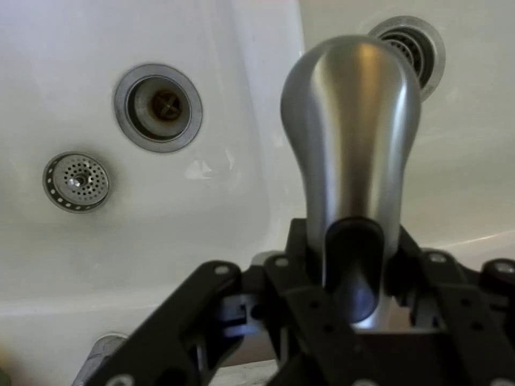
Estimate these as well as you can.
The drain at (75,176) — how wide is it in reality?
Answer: 3.4 inches
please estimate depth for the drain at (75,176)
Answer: 20.6 inches
